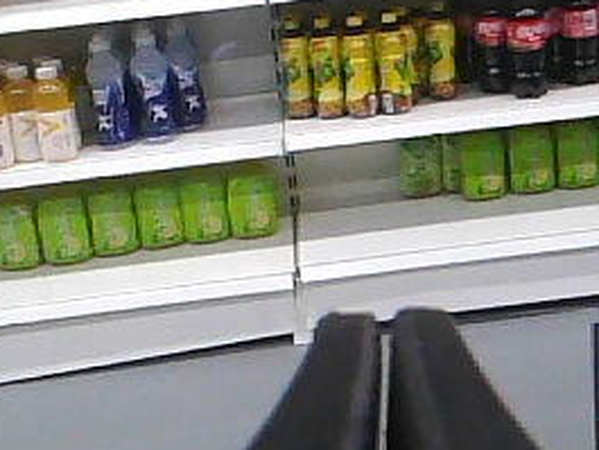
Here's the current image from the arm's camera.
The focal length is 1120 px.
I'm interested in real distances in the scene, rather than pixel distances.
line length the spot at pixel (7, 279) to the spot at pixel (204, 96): 0.54 m
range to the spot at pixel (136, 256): 2.35 m
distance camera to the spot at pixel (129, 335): 2.22 m
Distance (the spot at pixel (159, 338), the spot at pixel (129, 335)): 0.06 m
